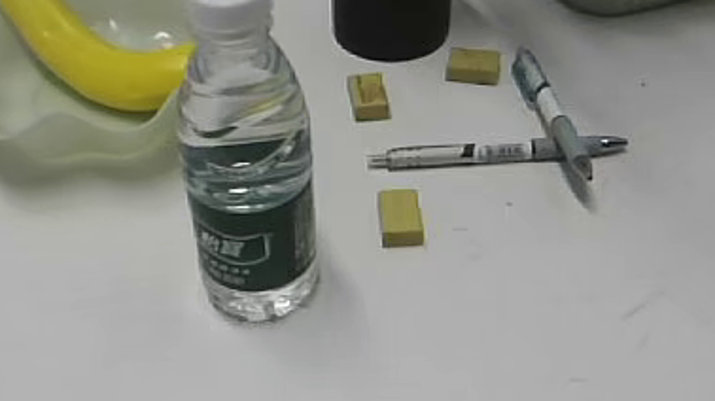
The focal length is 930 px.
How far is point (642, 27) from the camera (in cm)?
61.1
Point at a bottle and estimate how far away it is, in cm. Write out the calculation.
Pixel: (243, 167)
Opposite edges: (179, 147), (311, 134)
Size in the image = √((311 - 179)² + (147 - 134)²) = 133 px
Physical size ≈ 5.5 cm
Depth = focal length × physical size / size in the image = 930 × 5.5 / 133 = 38.5 cm
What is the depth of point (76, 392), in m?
0.431
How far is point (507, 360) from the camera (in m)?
0.432
